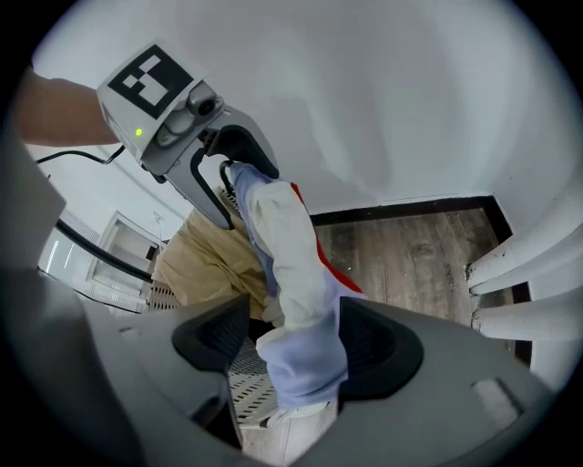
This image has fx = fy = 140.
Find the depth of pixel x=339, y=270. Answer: About 47.9 centimetres
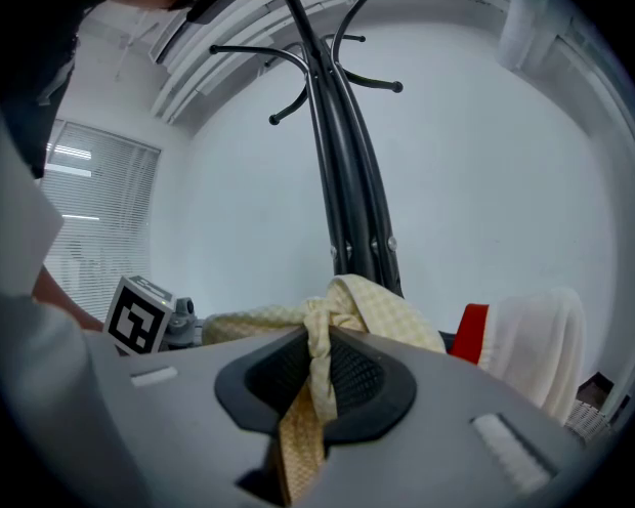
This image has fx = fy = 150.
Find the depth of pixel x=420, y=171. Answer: About 43.1 centimetres
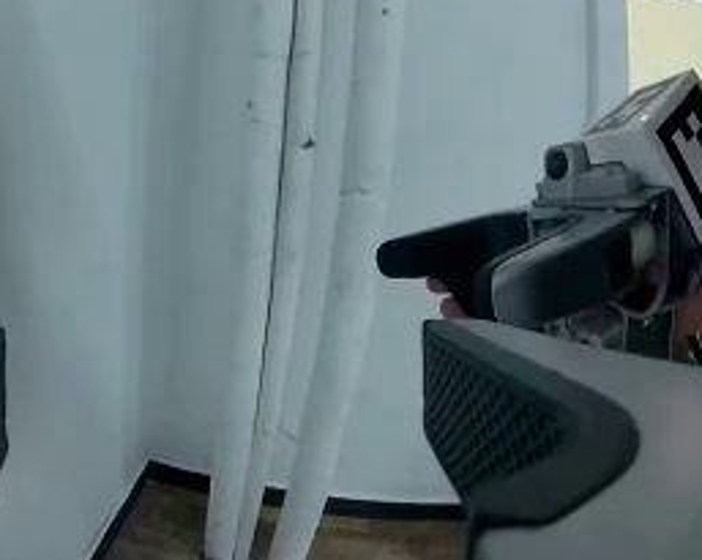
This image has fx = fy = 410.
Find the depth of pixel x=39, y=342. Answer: About 53.5 centimetres
